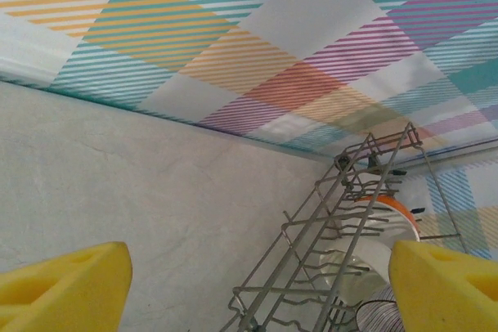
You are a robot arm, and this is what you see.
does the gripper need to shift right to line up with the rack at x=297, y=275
yes

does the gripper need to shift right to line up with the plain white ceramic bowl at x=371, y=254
yes

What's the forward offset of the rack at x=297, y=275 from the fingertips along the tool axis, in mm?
Something like 259 mm.

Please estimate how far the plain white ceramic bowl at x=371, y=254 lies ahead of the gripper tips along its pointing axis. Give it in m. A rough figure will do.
Approximately 0.24 m.

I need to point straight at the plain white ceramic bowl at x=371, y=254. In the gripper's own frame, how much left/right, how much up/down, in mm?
Go 152 mm to the right and 255 mm down.

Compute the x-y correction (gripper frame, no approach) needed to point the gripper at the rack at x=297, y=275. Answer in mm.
In the tool frame, pointing the fingers straight at the rack at x=297, y=275 calls for a shift of 58 mm to the right and 309 mm down.

